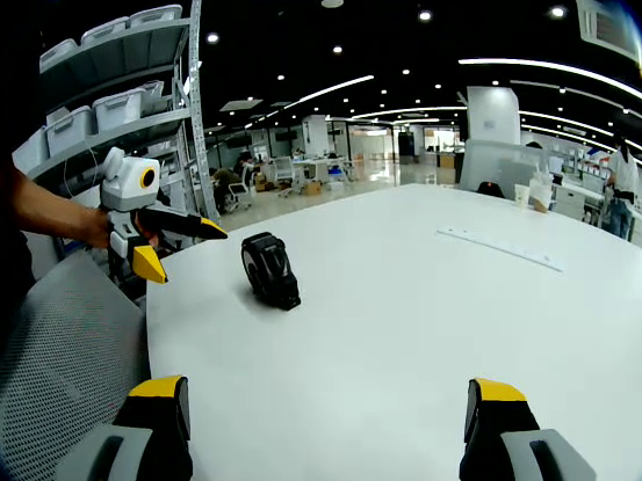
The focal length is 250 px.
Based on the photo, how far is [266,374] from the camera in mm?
202

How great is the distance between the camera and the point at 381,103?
5084 mm

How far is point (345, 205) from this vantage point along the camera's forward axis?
78.0cm

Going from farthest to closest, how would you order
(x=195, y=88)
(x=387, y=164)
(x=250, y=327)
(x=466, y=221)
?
(x=387, y=164) > (x=195, y=88) > (x=466, y=221) > (x=250, y=327)

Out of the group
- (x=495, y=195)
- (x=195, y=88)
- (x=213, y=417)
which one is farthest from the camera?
(x=495, y=195)

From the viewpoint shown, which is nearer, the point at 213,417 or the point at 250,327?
the point at 213,417

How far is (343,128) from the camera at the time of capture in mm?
5342

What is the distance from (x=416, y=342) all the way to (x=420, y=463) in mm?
127

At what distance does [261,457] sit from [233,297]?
0.245m

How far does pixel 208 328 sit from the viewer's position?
27.4cm

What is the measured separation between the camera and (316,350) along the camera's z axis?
0.227 metres

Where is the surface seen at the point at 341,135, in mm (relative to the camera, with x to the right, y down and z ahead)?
(471, -2492, 5387)

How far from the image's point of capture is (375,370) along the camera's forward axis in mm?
195

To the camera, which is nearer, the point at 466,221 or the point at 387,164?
the point at 466,221

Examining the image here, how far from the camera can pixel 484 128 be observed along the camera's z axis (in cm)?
388.4

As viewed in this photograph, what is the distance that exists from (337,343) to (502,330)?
0.618 ft

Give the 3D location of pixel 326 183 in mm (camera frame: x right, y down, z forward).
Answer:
(109, -1111, 4707)

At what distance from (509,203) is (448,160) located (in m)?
5.086

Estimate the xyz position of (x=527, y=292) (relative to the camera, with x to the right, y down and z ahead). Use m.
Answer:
(0.298, 0.068, 0.256)

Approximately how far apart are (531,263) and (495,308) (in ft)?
0.633

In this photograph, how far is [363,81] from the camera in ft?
13.797

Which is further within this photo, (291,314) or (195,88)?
(195,88)

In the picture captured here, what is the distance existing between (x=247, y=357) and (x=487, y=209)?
0.789m
